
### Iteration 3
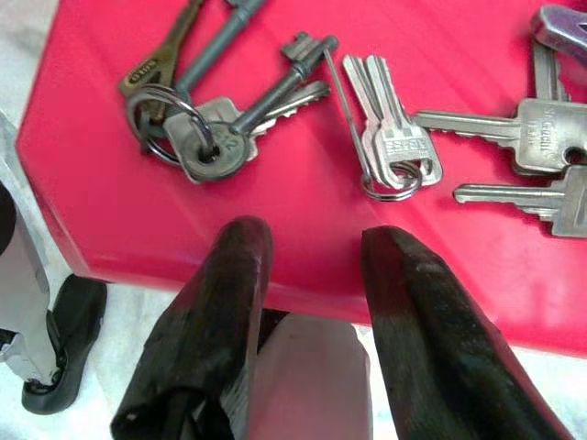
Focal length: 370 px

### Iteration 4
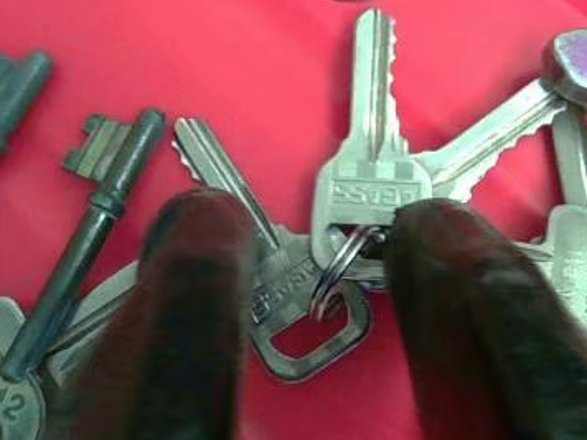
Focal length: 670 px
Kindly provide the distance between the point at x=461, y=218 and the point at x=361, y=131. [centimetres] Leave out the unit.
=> 2.2
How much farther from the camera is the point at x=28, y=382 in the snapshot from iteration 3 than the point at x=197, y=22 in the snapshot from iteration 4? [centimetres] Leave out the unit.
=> 37.2
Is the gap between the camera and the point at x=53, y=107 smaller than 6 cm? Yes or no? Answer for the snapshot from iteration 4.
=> no
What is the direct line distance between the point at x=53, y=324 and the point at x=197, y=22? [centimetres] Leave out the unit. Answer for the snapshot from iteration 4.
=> 5.8
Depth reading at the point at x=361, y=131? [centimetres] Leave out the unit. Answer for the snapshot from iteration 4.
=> 11.3
